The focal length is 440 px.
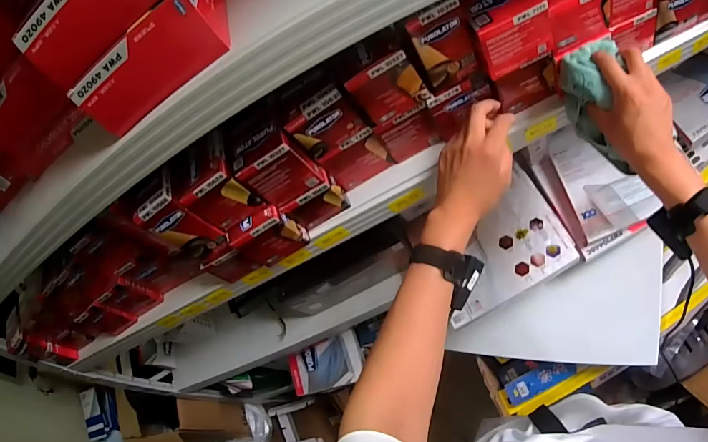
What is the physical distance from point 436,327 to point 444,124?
24.6 centimetres

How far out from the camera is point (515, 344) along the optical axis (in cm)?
81.6

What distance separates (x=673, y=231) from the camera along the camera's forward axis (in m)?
0.38

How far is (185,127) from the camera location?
371mm

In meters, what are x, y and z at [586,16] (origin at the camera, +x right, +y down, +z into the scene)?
(0.254, -0.230, 0.405)

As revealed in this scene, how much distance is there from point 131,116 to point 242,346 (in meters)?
0.75

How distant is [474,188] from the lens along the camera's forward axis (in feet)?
1.60

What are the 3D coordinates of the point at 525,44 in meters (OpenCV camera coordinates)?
(0.182, -0.192, 0.425)

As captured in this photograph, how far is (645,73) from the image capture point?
1.262ft

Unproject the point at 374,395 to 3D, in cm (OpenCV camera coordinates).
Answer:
(1.1, 16.3, 39.0)

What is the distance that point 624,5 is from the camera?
0.40 meters

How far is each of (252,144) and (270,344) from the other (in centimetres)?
61.4

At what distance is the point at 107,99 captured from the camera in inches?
13.16

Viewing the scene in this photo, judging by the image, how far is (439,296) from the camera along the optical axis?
459mm

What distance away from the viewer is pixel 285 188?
20.59 inches
